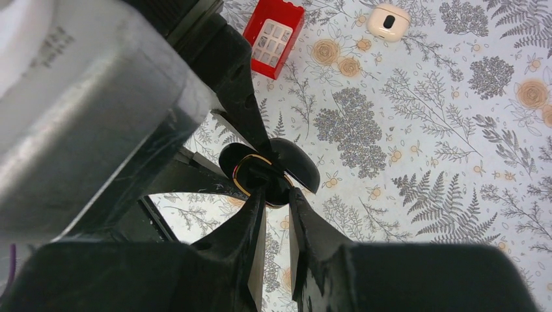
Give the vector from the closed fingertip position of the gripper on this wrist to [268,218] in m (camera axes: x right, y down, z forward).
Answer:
(-0.014, 0.065, 0.250)

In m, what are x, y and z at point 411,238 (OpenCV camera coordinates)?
(0.182, 0.108, 0.383)

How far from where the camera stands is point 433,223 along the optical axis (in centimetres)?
38.2

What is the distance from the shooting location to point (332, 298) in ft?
0.141

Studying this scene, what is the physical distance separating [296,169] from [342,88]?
0.278 meters

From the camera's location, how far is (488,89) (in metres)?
0.386

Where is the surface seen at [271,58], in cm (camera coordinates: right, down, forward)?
(-1.1, -14.6, 40.9)

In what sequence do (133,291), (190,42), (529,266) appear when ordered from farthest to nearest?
(529,266)
(190,42)
(133,291)

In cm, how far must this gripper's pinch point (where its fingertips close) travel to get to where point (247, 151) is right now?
3.1

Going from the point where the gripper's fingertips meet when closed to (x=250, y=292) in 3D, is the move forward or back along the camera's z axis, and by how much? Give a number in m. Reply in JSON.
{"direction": "back", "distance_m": 0.080}

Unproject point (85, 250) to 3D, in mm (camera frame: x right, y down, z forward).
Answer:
(-23, 11, 33)

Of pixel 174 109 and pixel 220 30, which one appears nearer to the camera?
pixel 174 109

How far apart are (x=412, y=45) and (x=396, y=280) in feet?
1.458

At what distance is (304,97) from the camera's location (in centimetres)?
40.5

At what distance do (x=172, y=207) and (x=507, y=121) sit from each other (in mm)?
486

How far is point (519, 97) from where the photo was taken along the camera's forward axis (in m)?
0.383

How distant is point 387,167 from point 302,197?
0.303 meters

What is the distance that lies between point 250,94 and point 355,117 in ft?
0.949

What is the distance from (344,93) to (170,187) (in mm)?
326

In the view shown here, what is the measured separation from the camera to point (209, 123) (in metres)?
0.414

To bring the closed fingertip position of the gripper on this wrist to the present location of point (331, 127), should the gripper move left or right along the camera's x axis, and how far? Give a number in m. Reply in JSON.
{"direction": "right", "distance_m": 0.076}

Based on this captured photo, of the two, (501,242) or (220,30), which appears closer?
(220,30)

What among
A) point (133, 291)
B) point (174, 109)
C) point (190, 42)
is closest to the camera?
point (133, 291)

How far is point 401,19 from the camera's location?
378 mm

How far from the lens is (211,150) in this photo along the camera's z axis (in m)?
0.412

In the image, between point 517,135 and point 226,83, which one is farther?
point 517,135

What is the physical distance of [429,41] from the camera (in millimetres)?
396
